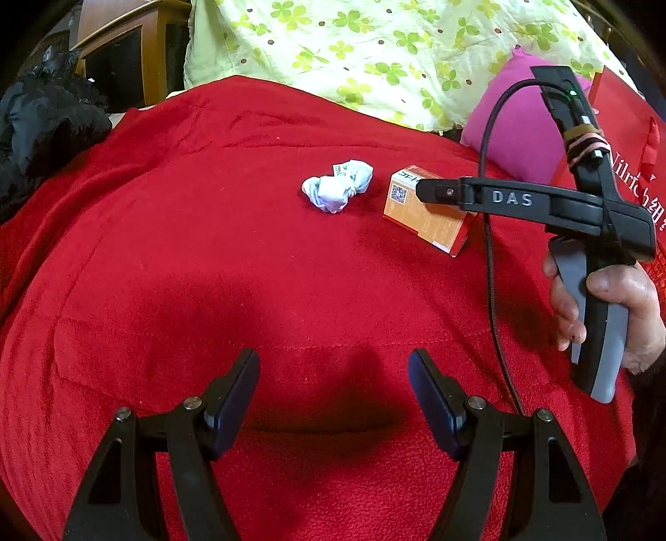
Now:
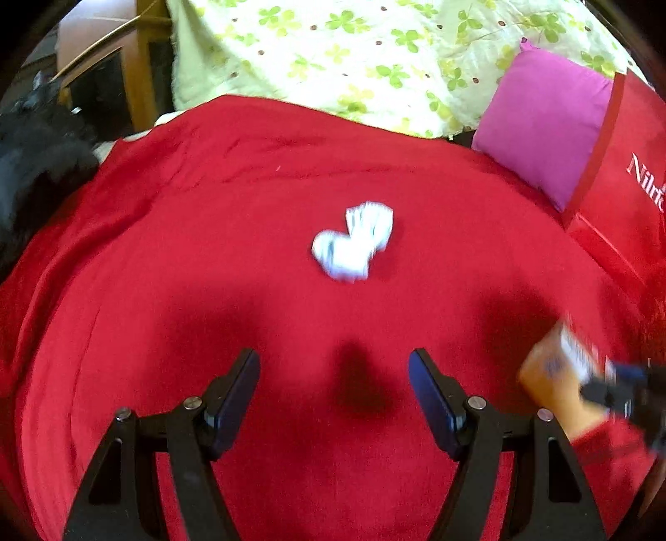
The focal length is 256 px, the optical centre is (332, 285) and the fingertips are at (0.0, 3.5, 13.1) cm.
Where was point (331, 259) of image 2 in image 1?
[316, 191]
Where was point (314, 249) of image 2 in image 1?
[303, 187]
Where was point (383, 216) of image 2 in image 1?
[364, 168]
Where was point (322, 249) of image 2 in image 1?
[310, 186]
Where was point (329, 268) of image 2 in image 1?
[314, 200]
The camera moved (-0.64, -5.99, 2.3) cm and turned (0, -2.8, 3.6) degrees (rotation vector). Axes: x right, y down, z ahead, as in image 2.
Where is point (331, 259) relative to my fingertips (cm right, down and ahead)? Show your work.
Match in image 1: (316, 191)
Lens distortion: small
Corrected for the turn = (316, 191) rotated by (0, 2.8, -3.6) degrees = (323, 192)
Disparity in y = 192 - 259 = -67 px
Pixels from centre = 192 - 285 = -93 px
Depth = (focal length * move down - pixels from centre * move ahead) / disparity = (256 * (-5.99) - (-93) * 2.3) / (-67) = (-1533.44 - (-213.9)) / (-67) = -1319.54 / (-67) = 19.7 cm
Right of the camera = (x - centre x) * depth / focal length = (331 - 332) * 19.7 / 256 = -0.1 cm
Down from the camera = (y - centre y) * depth / focal length = (259 - 285) * 19.7 / 256 = -2.0 cm
Offset = (right, down, depth) - fingertips = (-0.1, -2.0, 19.7) - (0.0, 3.5, 13.1) = (-0.1, -5.5, 6.6) cm
Is that point where the fingertips would close? no
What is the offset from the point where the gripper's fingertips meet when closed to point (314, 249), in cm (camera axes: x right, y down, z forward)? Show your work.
Match in image 1: (303, 187)
Lens distortion: too large to triangulate
Estimated depth: about 20.9 cm
Right of the camera = (x - centre x) * depth / focal length = (314 - 332) * 20.9 / 256 = -1.5 cm
Down from the camera = (y - centre y) * depth / focal length = (249 - 285) * 20.9 / 256 = -2.9 cm
Offset = (right, down, depth) - fingertips = (-1.5, -2.9, 20.9) - (0.0, 3.5, 13.1) = (-1.5, -6.4, 7.8) cm
Is that point where the fingertips would close? no
